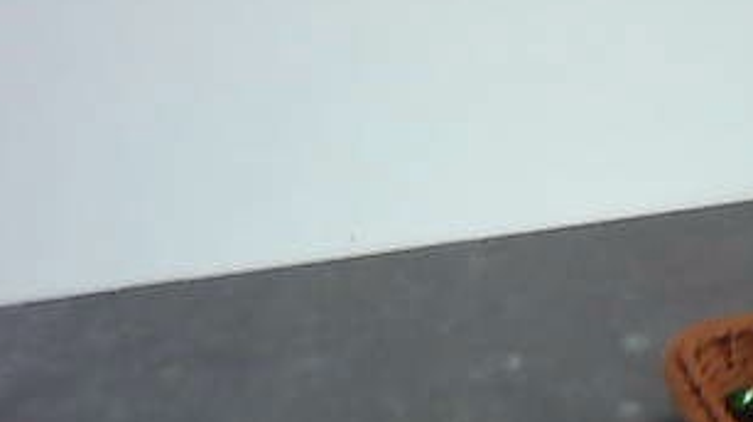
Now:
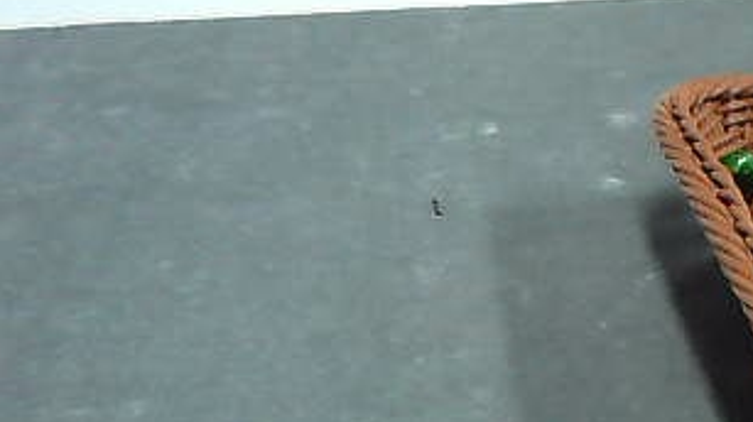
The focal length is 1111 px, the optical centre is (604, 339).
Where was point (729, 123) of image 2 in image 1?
[733, 361]
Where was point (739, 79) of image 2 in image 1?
[737, 320]
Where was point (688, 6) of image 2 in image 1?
[690, 221]
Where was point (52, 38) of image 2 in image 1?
[108, 301]
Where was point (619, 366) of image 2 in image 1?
out of view
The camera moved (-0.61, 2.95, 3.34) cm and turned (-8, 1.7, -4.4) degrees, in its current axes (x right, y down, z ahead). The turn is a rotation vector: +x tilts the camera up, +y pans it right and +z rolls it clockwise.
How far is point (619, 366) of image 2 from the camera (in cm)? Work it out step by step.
In image 1: out of view, so can't triangulate
Depth ≈ 37.1 cm
